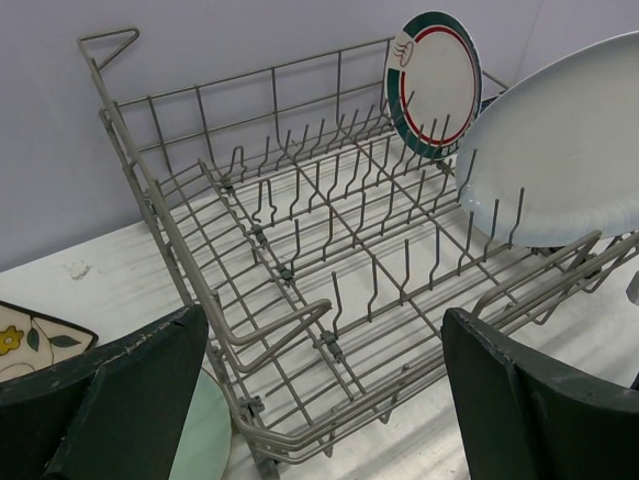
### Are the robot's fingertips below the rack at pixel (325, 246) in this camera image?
Yes

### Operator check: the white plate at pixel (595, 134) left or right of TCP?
Right

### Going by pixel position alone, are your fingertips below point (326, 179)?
Yes

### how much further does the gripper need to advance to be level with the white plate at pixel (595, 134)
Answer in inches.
12.6 inches

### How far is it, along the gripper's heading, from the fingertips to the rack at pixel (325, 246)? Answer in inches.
11.9 inches

